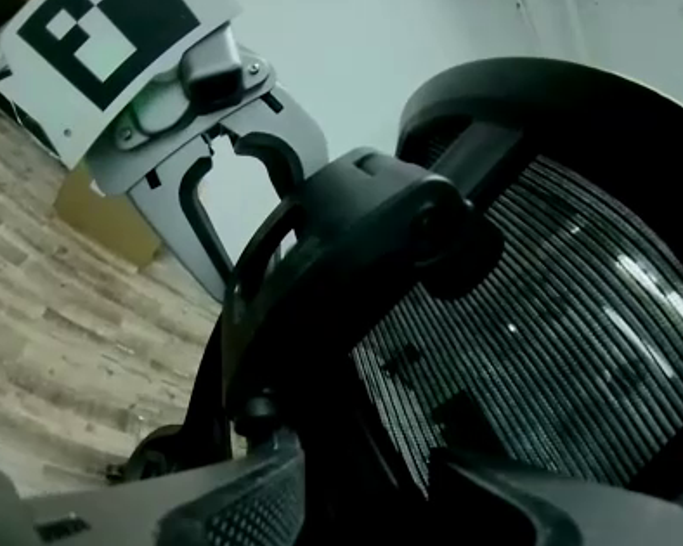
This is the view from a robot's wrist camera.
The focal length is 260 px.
**Of point [312, 104] and point [148, 309], which one is farther from the camera?
A: point [312, 104] B: point [148, 309]**
A

**Which has the larger depth value, point [123, 273] or point [207, 120]?
A: point [123, 273] B: point [207, 120]**
A

**Depth of point [146, 345] from the viewer?
A: 1.1 m B: 2.3 m**
A

